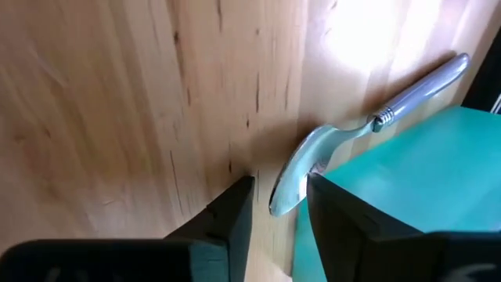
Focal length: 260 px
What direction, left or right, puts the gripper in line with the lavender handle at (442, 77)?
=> right
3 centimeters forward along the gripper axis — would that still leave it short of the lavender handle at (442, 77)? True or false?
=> True.
